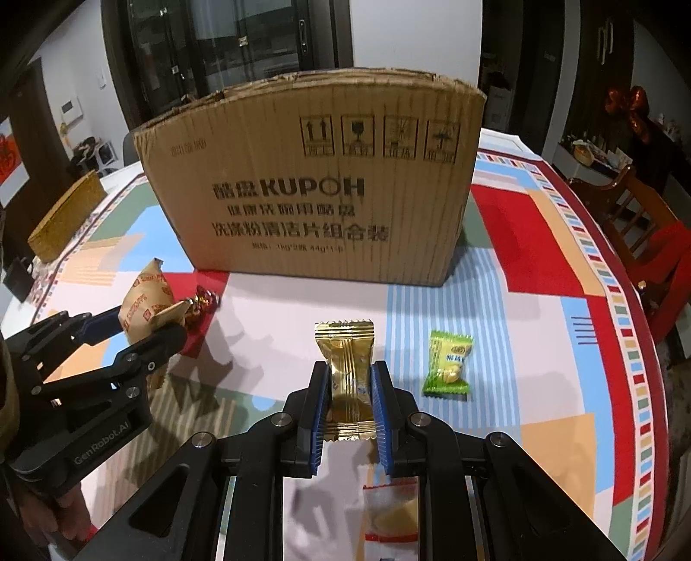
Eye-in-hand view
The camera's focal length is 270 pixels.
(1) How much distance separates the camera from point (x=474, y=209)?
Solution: ~275 mm
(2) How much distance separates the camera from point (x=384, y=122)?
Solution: ~110 mm
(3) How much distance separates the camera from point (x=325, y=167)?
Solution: ~135 mm
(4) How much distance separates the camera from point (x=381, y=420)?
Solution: ~78 mm
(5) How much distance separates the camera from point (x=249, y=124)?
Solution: ~116 mm
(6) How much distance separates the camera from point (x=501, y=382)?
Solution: ~160 mm
